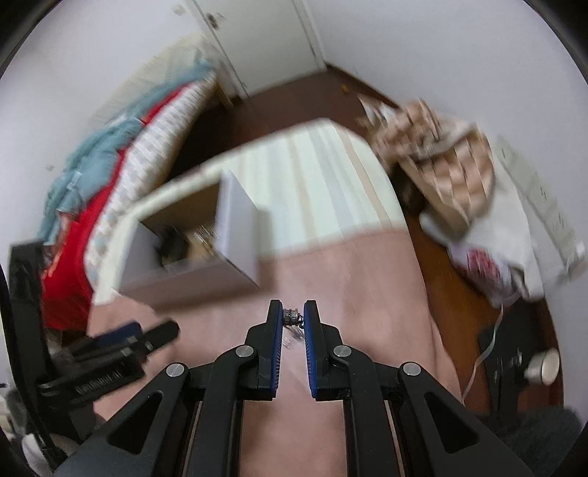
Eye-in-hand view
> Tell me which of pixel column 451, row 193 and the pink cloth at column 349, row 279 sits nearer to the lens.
pink cloth at column 349, row 279
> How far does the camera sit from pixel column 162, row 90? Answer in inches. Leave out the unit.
50.1
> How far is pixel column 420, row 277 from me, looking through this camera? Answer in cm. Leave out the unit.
19.5
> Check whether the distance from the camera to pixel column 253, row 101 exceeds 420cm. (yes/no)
No
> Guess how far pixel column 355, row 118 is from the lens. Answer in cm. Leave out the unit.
108.9
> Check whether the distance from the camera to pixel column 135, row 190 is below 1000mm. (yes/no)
Yes
